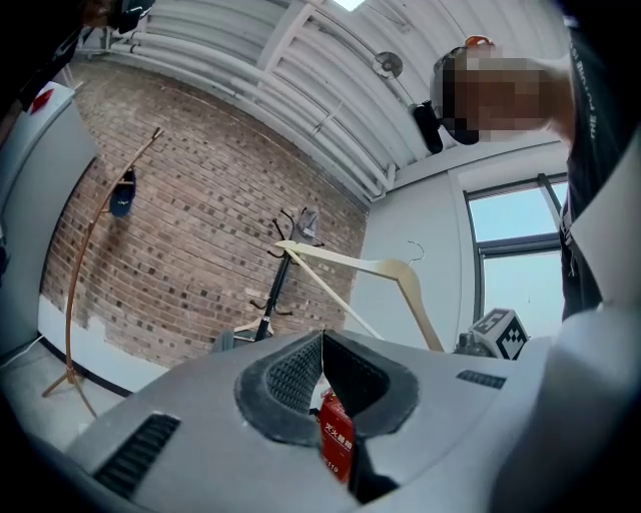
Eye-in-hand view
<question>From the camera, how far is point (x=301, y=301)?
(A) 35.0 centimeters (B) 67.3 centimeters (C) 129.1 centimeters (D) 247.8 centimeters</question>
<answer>(C)</answer>
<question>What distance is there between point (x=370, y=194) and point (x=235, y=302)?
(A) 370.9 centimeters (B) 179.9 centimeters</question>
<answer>(B)</answer>
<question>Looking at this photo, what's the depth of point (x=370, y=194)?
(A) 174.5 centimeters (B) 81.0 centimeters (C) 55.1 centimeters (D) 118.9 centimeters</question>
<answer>(A)</answer>
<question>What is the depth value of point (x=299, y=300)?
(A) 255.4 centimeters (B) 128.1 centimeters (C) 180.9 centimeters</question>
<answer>(B)</answer>
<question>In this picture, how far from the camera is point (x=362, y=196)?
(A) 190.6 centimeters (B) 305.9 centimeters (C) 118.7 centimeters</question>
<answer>(A)</answer>
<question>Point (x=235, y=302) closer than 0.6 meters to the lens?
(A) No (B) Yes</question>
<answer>(A)</answer>
